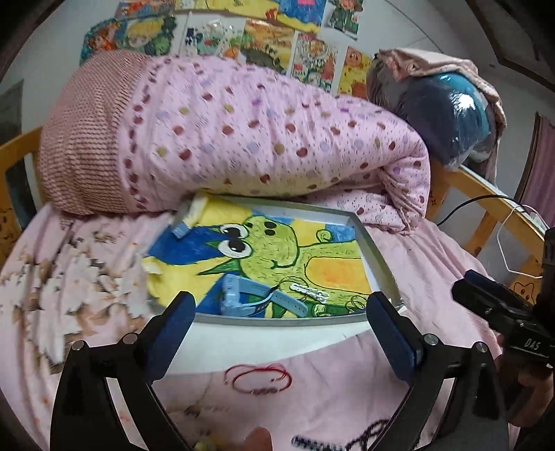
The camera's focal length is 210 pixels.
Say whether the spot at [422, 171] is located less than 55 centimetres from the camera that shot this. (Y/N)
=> Y
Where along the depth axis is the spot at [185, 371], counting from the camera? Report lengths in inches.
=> 6.9 inches
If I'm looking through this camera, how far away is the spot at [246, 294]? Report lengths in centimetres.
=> 25.1 centimetres
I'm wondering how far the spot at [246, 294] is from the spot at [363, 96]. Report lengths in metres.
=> 1.360 metres
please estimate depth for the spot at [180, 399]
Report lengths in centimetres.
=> 14.8 centimetres
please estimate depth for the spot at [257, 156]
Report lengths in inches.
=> 12.5 inches
